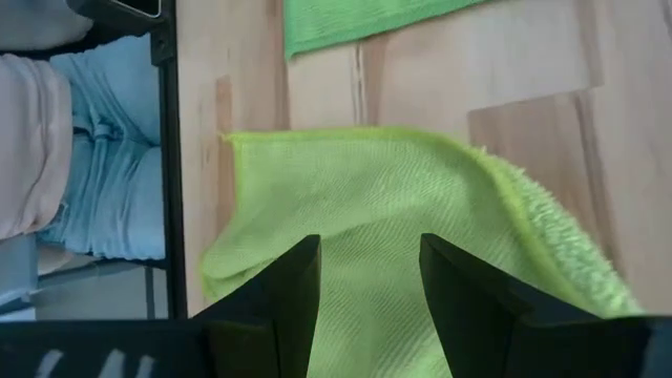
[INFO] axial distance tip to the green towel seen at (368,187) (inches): 2
